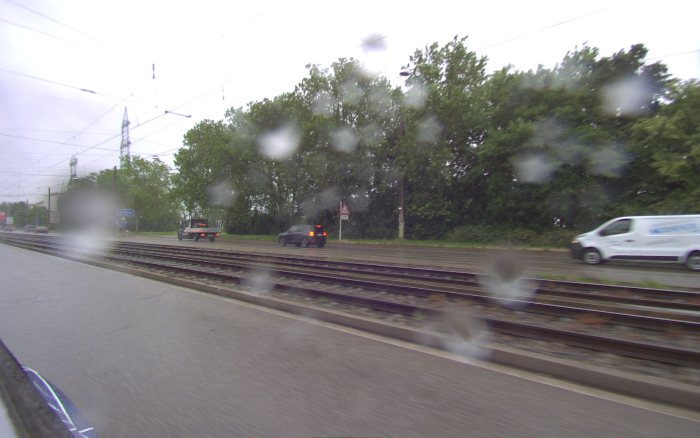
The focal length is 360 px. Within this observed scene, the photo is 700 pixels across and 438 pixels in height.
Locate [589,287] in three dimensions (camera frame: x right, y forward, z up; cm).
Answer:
(517, 768, -144)

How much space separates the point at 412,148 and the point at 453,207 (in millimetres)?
8521

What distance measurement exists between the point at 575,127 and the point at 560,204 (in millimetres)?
4358

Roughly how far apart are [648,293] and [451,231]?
823 inches

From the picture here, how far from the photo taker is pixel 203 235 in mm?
36054

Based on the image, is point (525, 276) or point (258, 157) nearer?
point (525, 276)

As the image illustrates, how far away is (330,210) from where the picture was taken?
1561 inches

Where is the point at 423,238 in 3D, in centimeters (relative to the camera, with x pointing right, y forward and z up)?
(594, 2730, -153)

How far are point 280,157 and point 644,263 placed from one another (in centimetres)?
2889

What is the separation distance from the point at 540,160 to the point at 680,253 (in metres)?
9.53

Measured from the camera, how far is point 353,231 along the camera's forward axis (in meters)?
35.2

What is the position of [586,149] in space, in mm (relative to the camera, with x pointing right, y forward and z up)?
(13235, 19870, 3649)

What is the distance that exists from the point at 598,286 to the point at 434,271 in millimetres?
3817

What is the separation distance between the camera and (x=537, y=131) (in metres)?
21.0

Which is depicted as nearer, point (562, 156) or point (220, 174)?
point (562, 156)

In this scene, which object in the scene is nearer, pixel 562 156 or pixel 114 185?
pixel 562 156

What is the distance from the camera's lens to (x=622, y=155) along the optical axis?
1968 centimetres

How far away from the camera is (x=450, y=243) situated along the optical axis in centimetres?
2541

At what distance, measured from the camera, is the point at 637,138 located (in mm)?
19269

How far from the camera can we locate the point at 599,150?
19.6 m

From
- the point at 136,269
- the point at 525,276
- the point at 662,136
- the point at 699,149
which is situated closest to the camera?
the point at 525,276

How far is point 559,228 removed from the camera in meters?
22.6

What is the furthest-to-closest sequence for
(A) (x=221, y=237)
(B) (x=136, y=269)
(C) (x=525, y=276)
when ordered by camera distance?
(A) (x=221, y=237), (B) (x=136, y=269), (C) (x=525, y=276)
